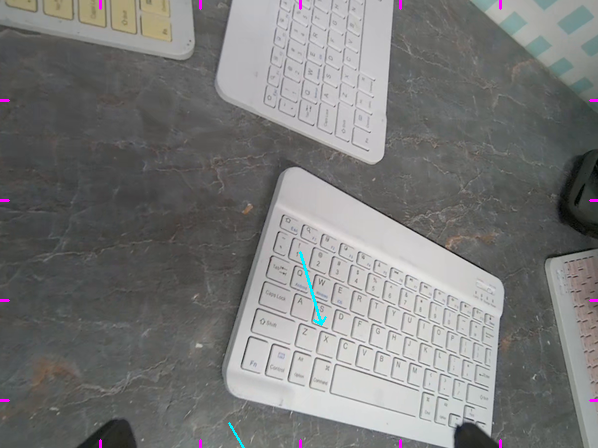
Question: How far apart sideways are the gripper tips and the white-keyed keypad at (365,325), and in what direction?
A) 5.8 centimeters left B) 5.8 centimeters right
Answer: B) 5.8 centimeters right

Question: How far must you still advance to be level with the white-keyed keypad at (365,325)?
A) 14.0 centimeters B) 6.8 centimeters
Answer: A) 14.0 centimeters

